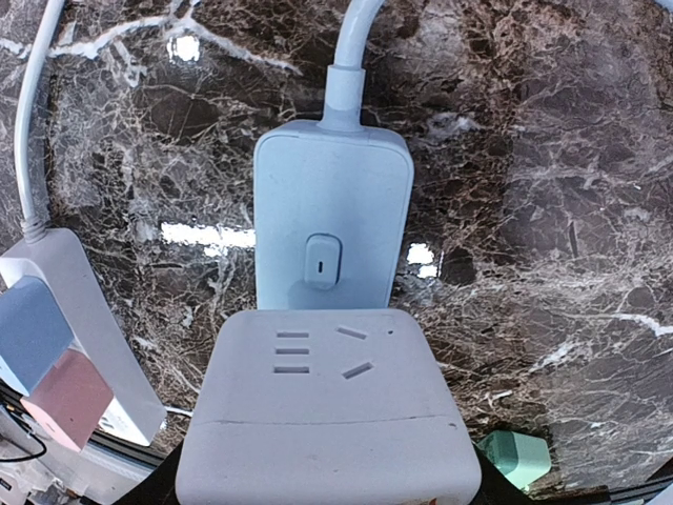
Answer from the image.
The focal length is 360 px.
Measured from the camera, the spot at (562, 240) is 0.12 m away.
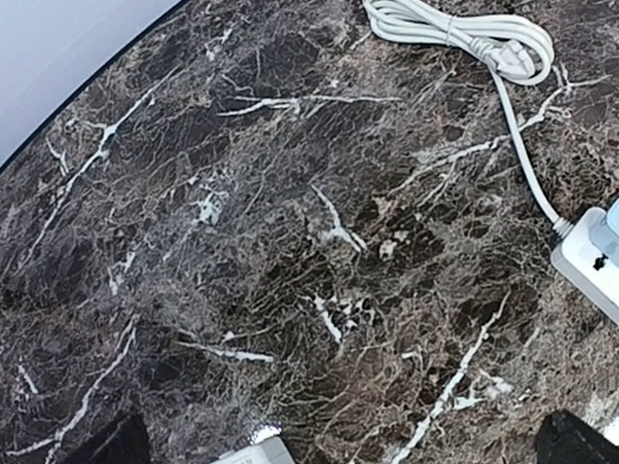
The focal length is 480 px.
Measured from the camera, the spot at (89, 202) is 0.45 m away.
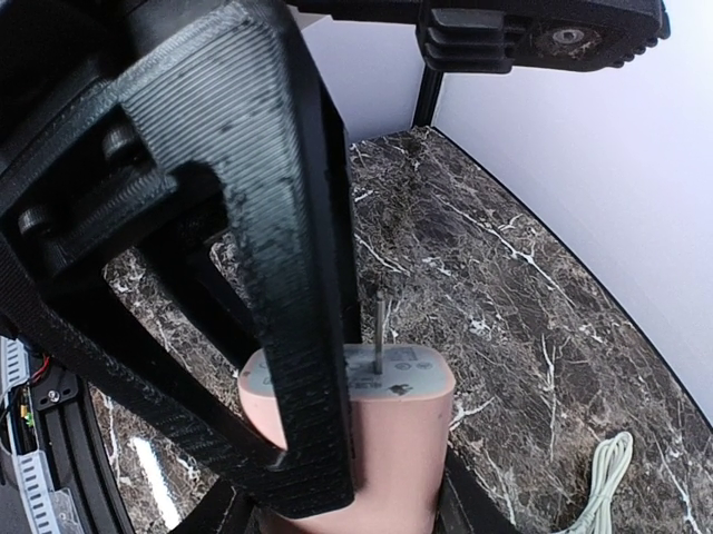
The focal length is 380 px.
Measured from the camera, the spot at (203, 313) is 0.09 m away.
